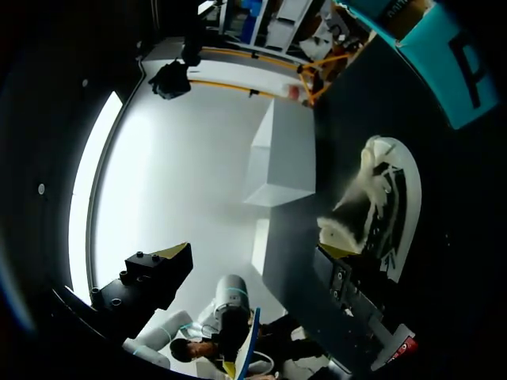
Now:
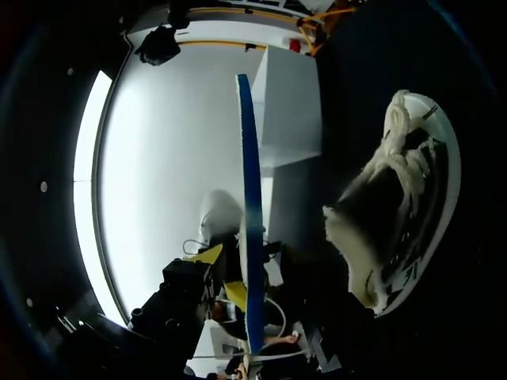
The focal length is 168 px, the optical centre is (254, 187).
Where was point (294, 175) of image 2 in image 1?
[290, 212]
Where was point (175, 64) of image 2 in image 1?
[185, 101]
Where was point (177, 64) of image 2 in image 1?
[186, 101]
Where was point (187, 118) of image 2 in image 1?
[190, 155]
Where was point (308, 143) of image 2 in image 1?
[304, 184]
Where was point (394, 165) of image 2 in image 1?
[362, 186]
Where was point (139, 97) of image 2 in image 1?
[148, 127]
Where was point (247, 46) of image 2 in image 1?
[251, 91]
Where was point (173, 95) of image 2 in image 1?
[179, 131]
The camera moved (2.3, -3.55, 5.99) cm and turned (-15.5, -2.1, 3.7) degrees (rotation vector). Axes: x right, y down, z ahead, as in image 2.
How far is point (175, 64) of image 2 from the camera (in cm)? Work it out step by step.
Match in image 1: (185, 101)
Lens distortion: too large to triangulate
Estimated depth ≈ 135.1 cm
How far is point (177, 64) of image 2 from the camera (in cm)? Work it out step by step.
Match in image 1: (186, 101)
Lens distortion: too large to triangulate
Estimated depth ≈ 135.5 cm
